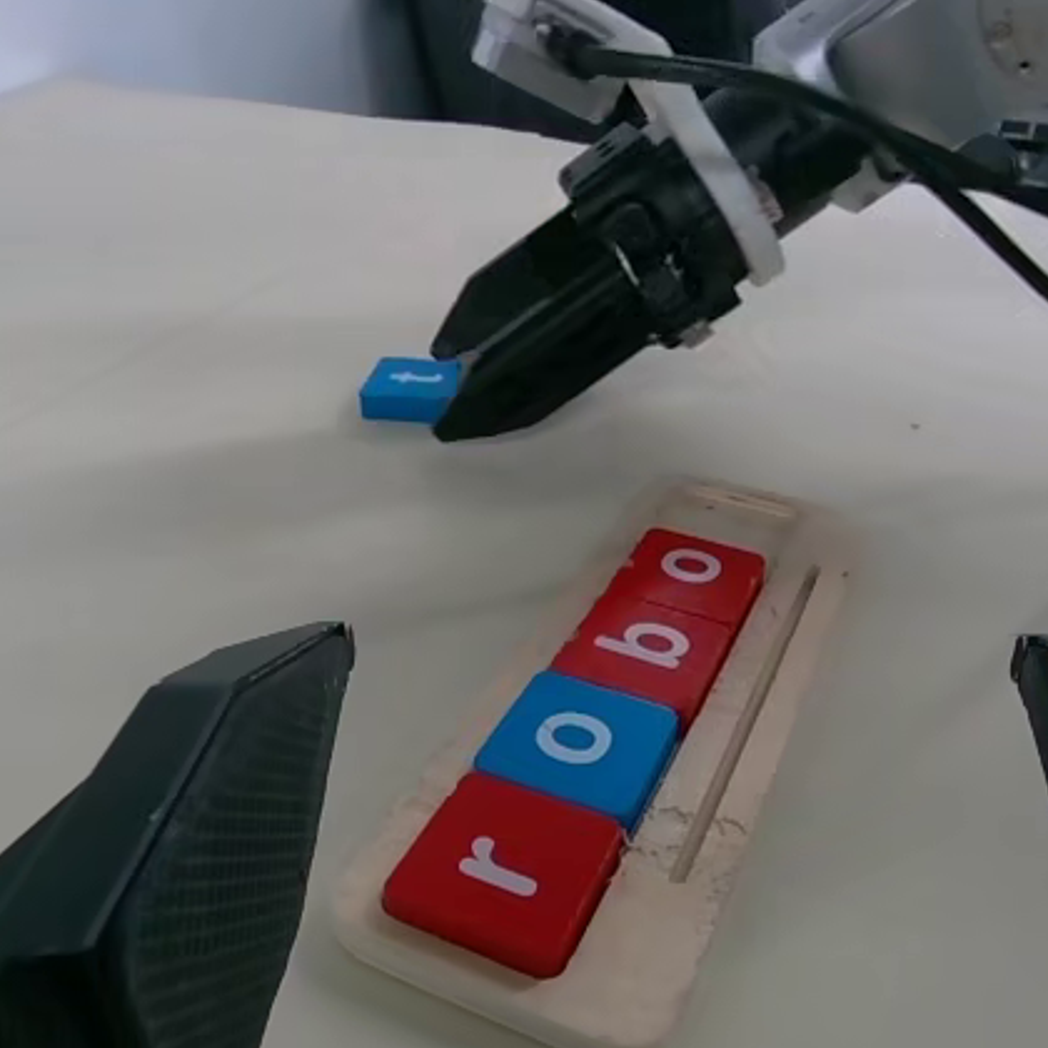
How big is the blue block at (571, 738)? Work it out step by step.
Real span ≈ 3.1 cm
Edges: (508, 713), (659, 773)
Apparent span = sqrt((659 - 508)^2 + (773 - 713)^2) = 162 px
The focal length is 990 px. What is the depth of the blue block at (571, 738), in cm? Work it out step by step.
Depth = focal length * real span / apparent span = 990 * 3.1 / 162 = 18.9 cm
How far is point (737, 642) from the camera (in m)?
0.218
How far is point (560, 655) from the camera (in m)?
0.201
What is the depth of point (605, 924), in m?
0.153
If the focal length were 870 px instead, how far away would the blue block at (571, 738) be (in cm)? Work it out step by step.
Depth = focal length * real span / apparent span = 870 * 3.1 / 162 = 16.6 cm
